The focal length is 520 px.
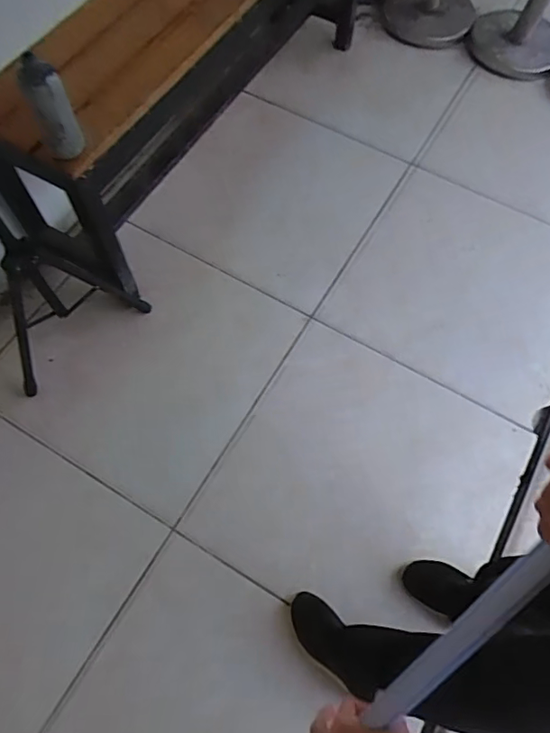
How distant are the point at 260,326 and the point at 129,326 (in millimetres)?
331

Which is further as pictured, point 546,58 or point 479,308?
point 546,58

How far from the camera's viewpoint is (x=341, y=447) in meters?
1.225

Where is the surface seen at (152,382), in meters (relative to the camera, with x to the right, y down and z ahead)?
(-0.307, 0.040, 1.304)

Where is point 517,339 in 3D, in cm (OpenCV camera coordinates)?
(61.6, -6.8, 131.8)

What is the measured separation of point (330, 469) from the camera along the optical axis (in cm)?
120.3

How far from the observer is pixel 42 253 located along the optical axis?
1.069 metres

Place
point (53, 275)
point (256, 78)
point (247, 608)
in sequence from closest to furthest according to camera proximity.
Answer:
point (247, 608) → point (53, 275) → point (256, 78)

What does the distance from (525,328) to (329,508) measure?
0.689 m

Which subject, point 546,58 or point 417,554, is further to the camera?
point 546,58

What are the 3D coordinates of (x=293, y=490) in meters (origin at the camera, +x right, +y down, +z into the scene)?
(0.042, 0.282, 1.179)

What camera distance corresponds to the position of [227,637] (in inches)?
40.64

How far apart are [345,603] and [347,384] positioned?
492 millimetres

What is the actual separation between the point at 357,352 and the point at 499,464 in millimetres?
419

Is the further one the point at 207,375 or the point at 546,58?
the point at 546,58

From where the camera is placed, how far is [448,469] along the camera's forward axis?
47.00 inches

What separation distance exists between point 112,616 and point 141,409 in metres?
0.463

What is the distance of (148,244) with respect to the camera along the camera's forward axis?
138.7 centimetres

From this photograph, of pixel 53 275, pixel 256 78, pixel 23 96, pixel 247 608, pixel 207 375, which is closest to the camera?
pixel 23 96

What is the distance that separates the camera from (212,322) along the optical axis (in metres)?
1.348

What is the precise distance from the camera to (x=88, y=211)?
1.083 meters

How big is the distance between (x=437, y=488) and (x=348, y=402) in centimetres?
28.1

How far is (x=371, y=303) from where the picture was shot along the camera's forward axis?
1325mm
